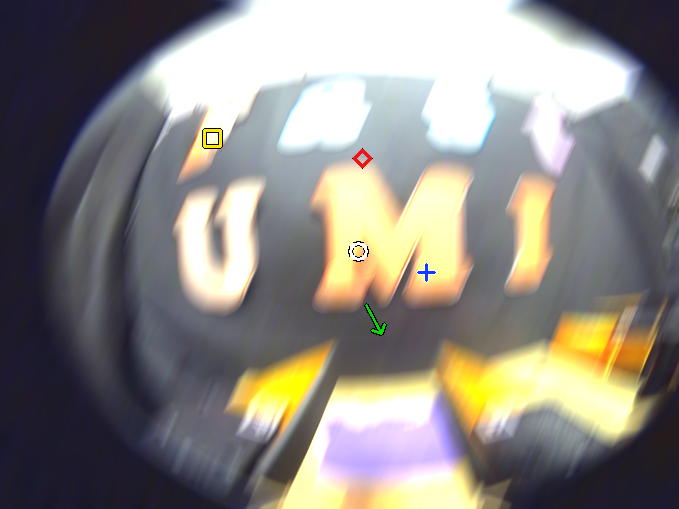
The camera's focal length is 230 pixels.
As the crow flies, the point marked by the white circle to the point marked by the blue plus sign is 17.6 centimeters.
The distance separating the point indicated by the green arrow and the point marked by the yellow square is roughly 93.4 centimeters.
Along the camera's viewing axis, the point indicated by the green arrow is 56.9 centimeters out.
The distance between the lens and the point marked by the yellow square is 63.3 centimeters.
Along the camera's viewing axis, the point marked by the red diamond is 53.6 centimeters out.
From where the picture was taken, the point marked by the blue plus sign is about 52.4 centimeters away.
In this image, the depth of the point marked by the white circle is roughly 54.0 centimeters.
